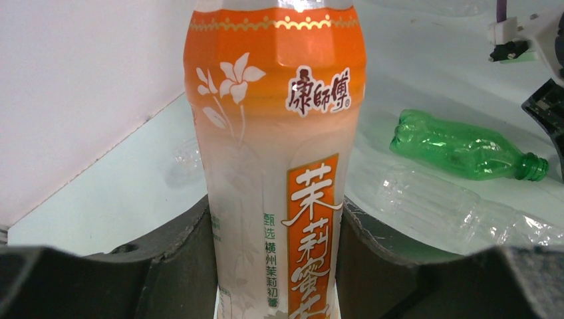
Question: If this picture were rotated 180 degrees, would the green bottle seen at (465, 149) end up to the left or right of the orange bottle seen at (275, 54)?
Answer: left

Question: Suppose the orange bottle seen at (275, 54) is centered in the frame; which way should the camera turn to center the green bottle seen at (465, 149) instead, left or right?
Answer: right

